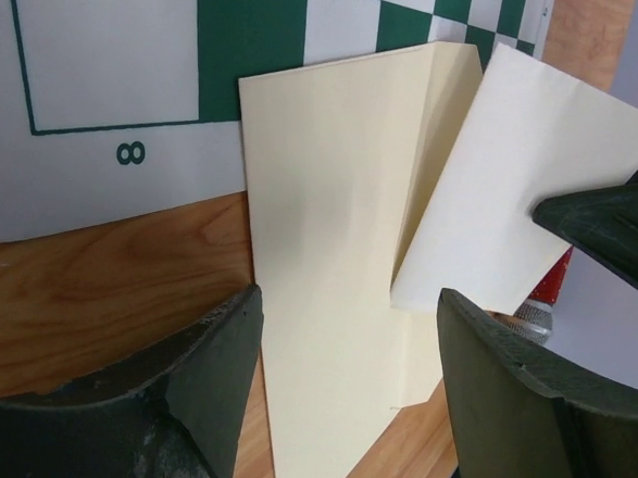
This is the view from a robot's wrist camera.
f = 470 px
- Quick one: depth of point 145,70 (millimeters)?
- The range from the camera to point 145,70 is 103 millimeters.
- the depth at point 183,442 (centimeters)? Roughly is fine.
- Along the camera's viewing axis, point 183,442 is 8 centimeters out.
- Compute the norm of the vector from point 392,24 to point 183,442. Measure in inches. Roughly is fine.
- Measured in 3D, the distance from point 392,24 to point 183,442 is 6 inches.
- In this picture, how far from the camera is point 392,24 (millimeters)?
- The camera sees point 392,24 at a depth of 167 millimeters.
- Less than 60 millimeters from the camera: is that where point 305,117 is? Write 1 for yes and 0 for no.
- 0
